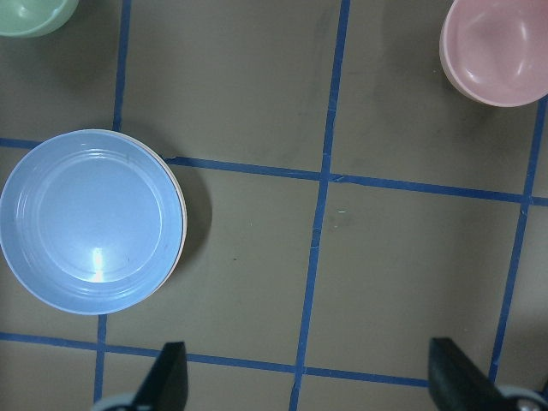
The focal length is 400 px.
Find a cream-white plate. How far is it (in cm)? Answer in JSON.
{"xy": [181, 224], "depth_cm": 44.6}
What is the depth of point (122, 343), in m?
0.493
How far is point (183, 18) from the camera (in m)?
0.450
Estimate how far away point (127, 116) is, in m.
0.463
